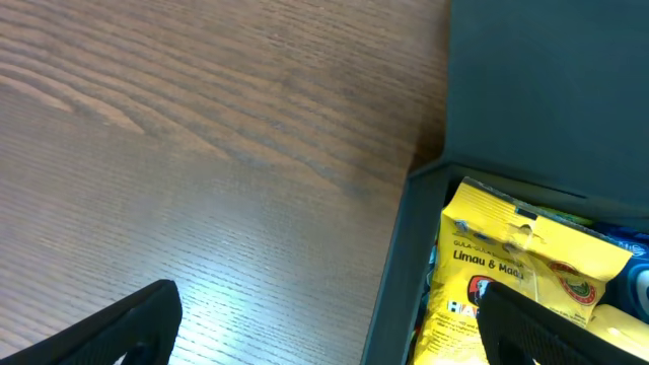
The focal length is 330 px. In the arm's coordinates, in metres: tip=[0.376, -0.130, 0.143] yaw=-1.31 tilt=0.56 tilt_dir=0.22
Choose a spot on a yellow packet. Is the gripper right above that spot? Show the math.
Yellow packet: pixel (517, 265)
Spot straight below the gripper: (320, 249)
Error right in the picture ~ 0.111 m
Error up in the picture ~ -0.002 m
Picture right, in the arm's axes = (cos(yaw), sin(yaw)) = (cos(-1.31), sin(-1.31)) = (0.258, -0.966)
Picture up, in the arm's axes = (-sin(yaw), cos(yaw)) = (0.966, 0.258)
Move = error right * picture right + error up * picture up = 0.111 * (0.258, -0.966) + (-0.002) * (0.966, 0.258) = (0.027, -0.108) m
Goal = tip + move = (0.376, -0.130) + (0.027, -0.108) = (0.403, -0.238) m
Length of the move = sqrt(0.027**2 + (-0.108)**2) = 0.111 m
Lined up (within 0.02 m)? 0.111 >= 0.02, so no
